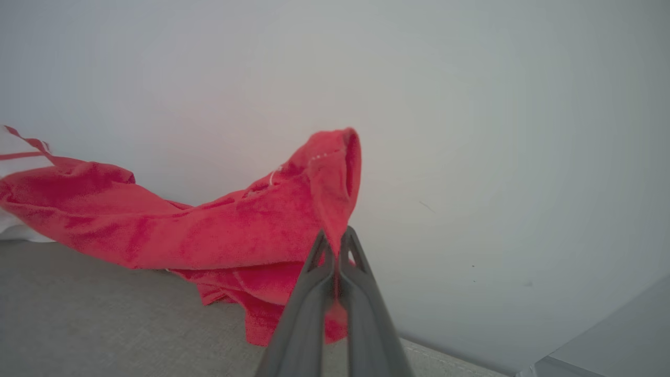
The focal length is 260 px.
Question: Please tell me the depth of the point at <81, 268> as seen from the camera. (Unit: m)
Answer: Roughly 0.197 meters.

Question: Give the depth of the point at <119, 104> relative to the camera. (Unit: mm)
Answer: Looks like 295 millimeters.

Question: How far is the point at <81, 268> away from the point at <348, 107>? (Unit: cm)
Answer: Roughly 25.3 centimeters in a straight line.

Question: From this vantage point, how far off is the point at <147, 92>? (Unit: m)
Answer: 0.275 meters.

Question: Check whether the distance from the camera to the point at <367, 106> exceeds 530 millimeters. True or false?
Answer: False

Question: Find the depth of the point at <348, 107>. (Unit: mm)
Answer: It's about 228 millimeters away.

